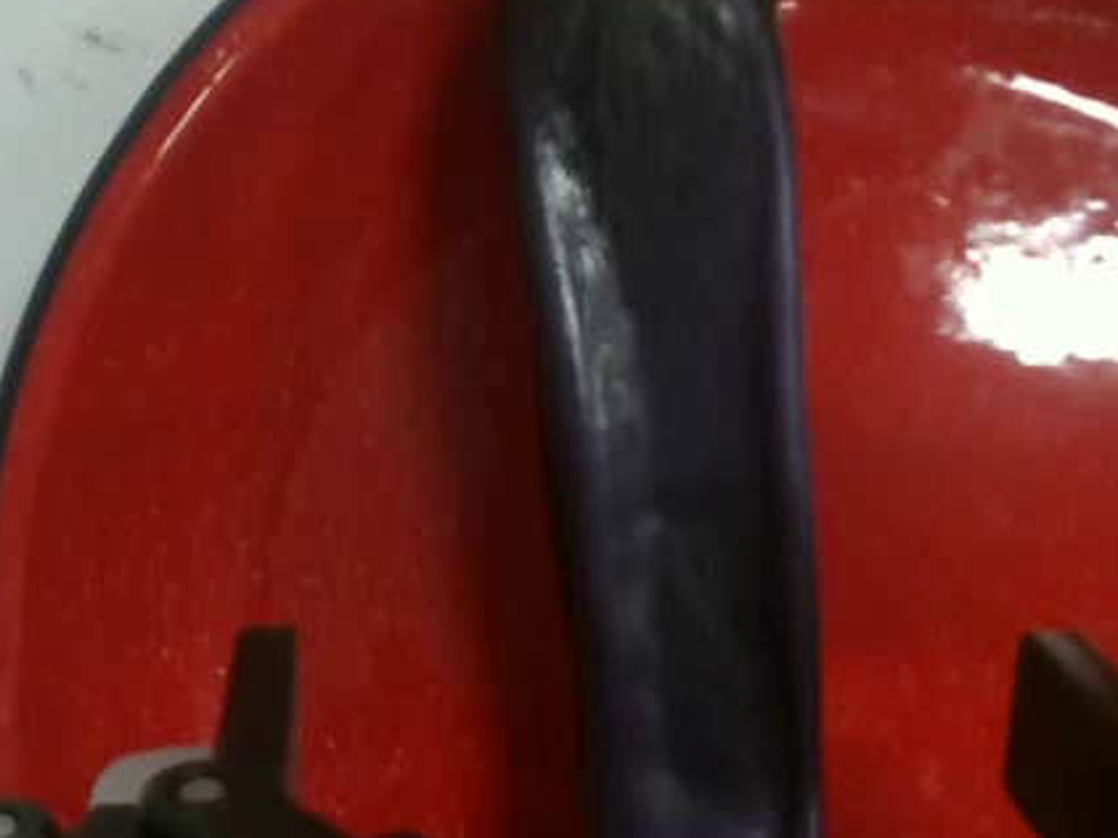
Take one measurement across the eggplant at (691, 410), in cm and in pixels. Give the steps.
True size ≈ 3.2 cm
Edges: (550, 427), (802, 398)
Size in pixels = √((802 - 550)² + (427 - 398)²) = 254 px
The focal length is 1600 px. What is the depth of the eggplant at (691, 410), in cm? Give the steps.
Depth = focal length × true size / size in pixels = 1600 × 3.2 / 254 = 20.2 cm
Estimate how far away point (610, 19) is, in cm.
21.1
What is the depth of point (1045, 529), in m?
0.23
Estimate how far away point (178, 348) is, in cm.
23.3
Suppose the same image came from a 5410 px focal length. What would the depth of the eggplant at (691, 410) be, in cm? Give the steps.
Depth = focal length × true size / size in pixels = 5410 × 3.2 / 254 = 68.2 cm
